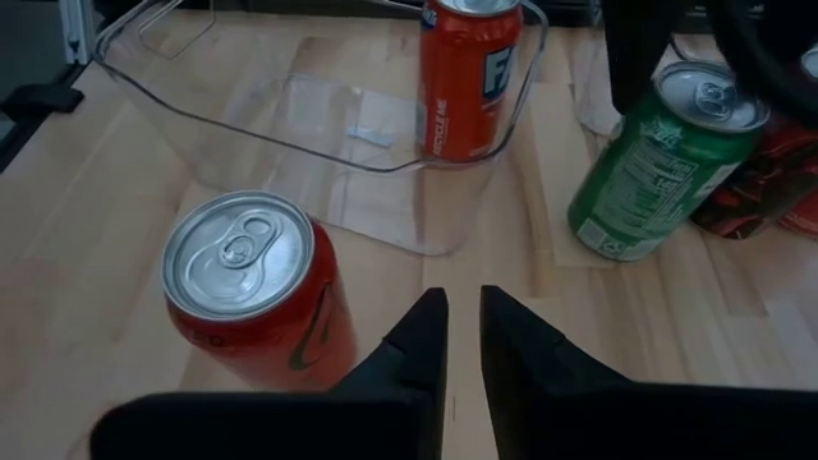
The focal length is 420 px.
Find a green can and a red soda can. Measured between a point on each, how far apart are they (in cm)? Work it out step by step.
Green can: at (685, 136), depth ~ 20.1 cm
Red soda can: at (771, 183), depth ~ 25.6 cm
Gap across the image ~ 9.1 cm
Depth gap = 25.6 - 20.1 = 5.5 cm
Straight-line distance = sqrt(gap across the image**2 + depth gap**2) = sqrt(9.1**2 + 5.5**2) = 10.6 cm
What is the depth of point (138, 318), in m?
0.26
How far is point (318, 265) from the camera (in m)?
0.15
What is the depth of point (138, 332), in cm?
25.9
